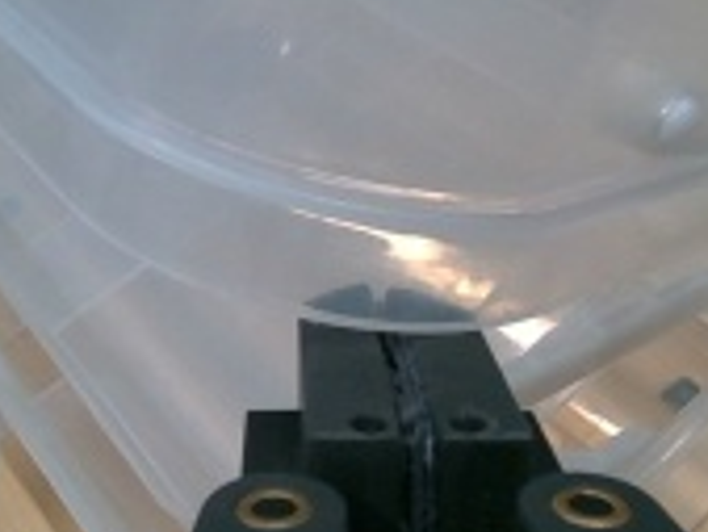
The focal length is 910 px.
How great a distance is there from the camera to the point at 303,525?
2.77 inches

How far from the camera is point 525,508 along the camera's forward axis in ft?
0.24

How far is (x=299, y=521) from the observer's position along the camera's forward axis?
71 mm

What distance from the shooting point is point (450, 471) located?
0.08 m

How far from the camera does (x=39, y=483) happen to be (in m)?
0.30

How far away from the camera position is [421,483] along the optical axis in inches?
3.23

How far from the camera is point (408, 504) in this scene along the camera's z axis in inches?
3.23
